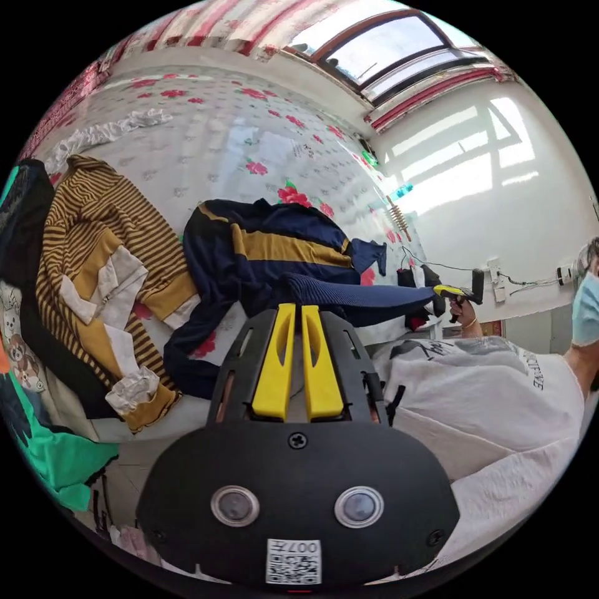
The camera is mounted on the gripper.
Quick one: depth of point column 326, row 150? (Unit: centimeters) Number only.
84.7
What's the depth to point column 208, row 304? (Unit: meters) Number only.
0.322
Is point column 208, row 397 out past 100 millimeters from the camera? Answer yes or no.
yes
